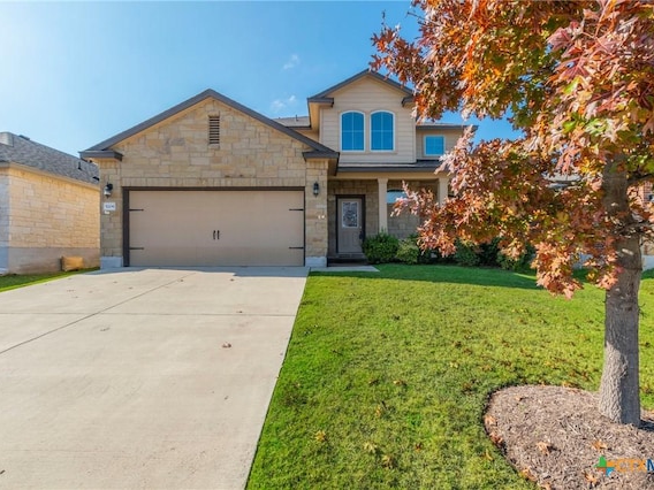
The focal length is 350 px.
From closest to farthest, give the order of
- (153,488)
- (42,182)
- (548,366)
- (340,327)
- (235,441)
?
(153,488) → (235,441) → (548,366) → (340,327) → (42,182)

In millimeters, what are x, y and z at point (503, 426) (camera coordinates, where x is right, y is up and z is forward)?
(1288, -1322, 2554)

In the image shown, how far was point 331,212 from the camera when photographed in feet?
44.6

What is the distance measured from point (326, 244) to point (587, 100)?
29.2 ft

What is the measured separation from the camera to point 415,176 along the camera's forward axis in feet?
40.7

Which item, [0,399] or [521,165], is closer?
[521,165]

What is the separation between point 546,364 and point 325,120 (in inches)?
460

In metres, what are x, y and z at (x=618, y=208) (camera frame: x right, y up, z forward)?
(2.00, 0.25, 2.40)

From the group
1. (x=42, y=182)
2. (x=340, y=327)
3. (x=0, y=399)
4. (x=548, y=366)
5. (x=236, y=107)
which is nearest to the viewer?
(x=0, y=399)

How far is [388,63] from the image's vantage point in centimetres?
307

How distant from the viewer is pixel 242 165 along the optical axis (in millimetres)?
10241

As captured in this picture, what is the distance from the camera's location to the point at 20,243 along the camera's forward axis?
37.6ft

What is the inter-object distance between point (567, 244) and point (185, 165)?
10162 millimetres

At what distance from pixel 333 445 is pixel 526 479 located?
1164mm

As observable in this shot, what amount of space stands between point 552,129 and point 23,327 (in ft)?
20.5

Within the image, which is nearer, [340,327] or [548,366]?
[548,366]

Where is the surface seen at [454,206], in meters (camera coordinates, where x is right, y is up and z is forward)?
(1.01, 0.31, 2.78)

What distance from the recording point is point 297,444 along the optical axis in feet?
7.63

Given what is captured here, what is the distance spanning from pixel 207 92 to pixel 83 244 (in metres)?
9.26

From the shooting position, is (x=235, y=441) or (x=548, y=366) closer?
(x=235, y=441)

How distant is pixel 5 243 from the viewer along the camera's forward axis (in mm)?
11001

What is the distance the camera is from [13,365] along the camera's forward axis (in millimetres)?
3555

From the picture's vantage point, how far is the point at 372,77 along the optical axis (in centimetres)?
1319
